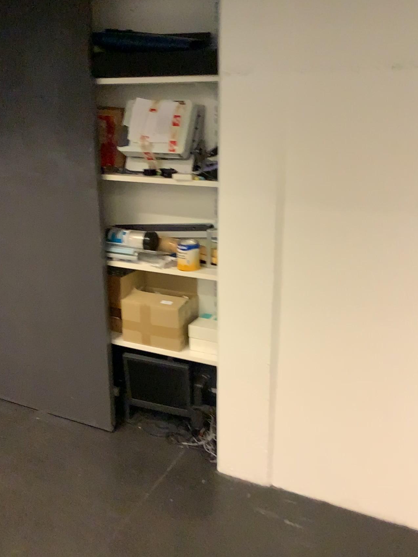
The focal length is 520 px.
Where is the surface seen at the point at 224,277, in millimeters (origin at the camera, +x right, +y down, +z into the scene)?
(62, -6, 2036)

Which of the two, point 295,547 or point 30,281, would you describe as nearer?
point 295,547

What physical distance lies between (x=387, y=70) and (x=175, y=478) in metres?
1.81

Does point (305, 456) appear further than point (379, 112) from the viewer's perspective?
Yes

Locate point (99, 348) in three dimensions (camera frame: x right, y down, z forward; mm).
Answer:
(-522, 332, 2501)

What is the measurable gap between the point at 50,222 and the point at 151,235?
0.47 m

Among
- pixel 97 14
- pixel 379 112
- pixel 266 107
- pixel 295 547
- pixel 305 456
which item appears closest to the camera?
pixel 379 112

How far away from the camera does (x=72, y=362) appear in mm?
2613

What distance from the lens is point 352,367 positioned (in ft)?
6.38

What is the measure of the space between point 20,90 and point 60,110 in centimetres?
23

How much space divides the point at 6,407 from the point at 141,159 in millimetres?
1586

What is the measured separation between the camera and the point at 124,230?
2.60m

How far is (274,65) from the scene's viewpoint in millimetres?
1739

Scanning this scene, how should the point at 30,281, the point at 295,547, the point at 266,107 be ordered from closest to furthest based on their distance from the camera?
1. the point at 266,107
2. the point at 295,547
3. the point at 30,281

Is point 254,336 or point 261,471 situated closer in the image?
point 254,336

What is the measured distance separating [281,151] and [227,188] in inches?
9.5

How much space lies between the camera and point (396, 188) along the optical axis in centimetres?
169

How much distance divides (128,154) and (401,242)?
47.8 inches

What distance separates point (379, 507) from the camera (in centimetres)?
206

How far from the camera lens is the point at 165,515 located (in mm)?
2096

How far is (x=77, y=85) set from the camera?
215cm

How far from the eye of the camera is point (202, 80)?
6.55 ft

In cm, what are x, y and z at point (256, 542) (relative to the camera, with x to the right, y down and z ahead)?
(18, 98, 197)
